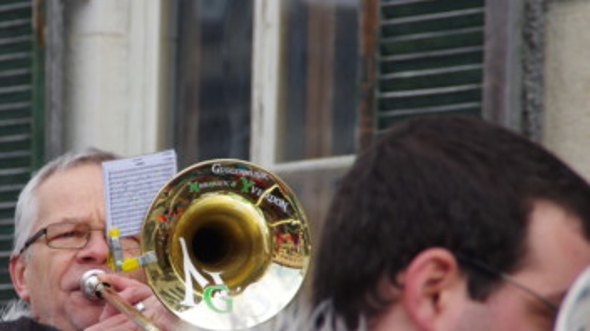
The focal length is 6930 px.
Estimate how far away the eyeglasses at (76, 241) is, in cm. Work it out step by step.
Endpoints: (15, 252), (137, 247)
True span ≈ 15.8 cm
Apparent span = √((137 - 15)² + (252 - 247)²) = 122 px
Distance = focal length · true span / apparent span = 6930 · 15.8 / 122 = 897.5 cm
